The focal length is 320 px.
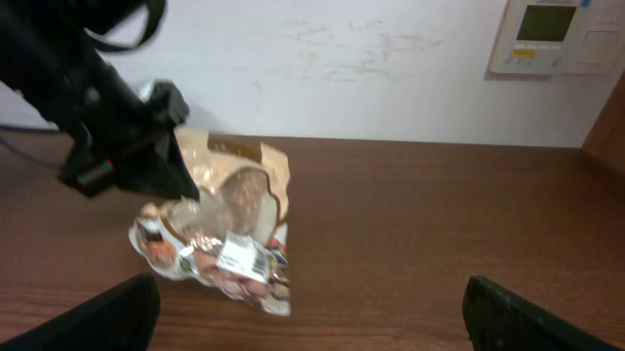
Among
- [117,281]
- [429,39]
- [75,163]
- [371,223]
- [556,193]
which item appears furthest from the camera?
[429,39]

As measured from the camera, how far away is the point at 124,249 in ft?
1.12

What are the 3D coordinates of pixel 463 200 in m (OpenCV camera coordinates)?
(0.219, 0.037, 0.451)

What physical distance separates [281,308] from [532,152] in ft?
1.94

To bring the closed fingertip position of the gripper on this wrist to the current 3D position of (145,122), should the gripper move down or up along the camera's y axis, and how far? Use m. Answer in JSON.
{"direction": "up", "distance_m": 0.074}

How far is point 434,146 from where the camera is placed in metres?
0.62

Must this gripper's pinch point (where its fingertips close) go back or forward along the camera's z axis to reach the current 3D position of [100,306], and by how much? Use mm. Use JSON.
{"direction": "back", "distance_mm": 25}

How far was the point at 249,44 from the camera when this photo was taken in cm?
55.3

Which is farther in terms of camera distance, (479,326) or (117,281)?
(117,281)

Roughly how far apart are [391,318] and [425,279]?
0.06 meters

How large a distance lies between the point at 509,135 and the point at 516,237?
0.34 metres

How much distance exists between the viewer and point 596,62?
0.58 m

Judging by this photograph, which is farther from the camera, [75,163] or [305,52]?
[305,52]

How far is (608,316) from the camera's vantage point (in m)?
0.29

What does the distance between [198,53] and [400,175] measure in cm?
41.0

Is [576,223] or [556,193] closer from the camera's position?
[576,223]

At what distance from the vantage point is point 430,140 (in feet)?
2.13

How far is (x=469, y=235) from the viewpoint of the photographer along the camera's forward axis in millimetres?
382

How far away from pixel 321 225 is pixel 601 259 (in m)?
0.32

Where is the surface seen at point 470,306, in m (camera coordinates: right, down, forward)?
(0.047, 0.039, 0.092)

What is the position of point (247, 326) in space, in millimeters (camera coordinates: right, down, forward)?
(-53, 129, 268)

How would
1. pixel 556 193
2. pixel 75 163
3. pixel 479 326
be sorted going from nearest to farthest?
pixel 479 326 → pixel 75 163 → pixel 556 193

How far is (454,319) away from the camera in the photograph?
279 millimetres

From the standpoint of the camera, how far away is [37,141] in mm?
574

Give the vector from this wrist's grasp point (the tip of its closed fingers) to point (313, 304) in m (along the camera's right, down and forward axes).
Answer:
(0.004, 0.084, 0.194)

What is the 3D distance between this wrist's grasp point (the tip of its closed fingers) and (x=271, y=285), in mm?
182

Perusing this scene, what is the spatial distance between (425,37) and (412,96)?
0.10m
